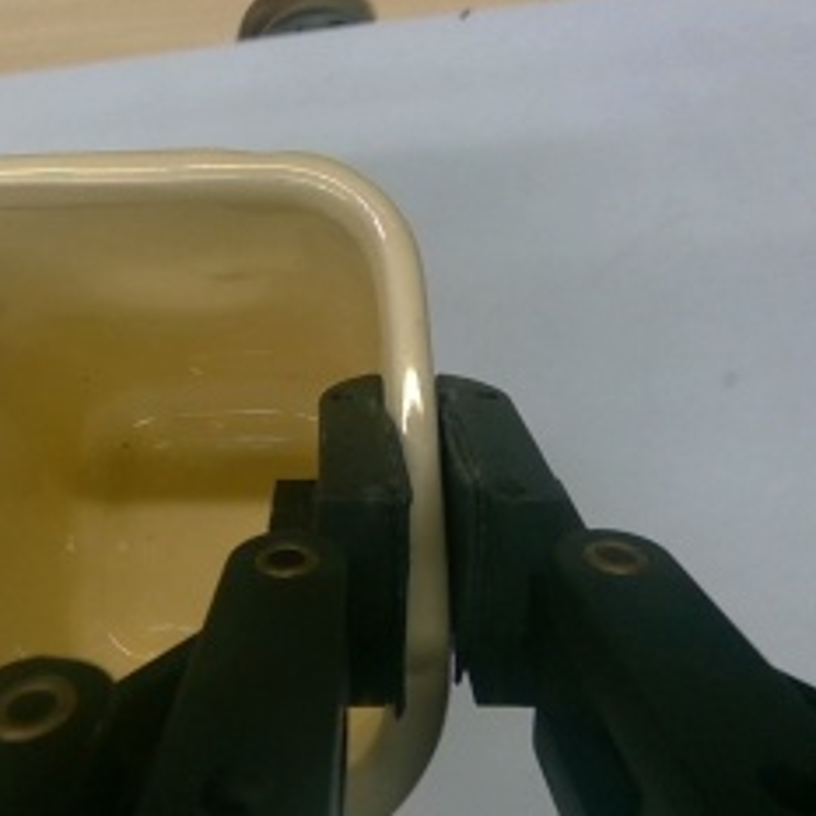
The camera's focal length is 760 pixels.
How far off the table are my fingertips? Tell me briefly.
The tool tip's height over the table is 4 inches.

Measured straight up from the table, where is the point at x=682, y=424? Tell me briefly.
Measured up from the table, the point at x=682, y=424 is at 0 inches.

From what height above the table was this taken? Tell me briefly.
The lens's height over the table is 9 inches.

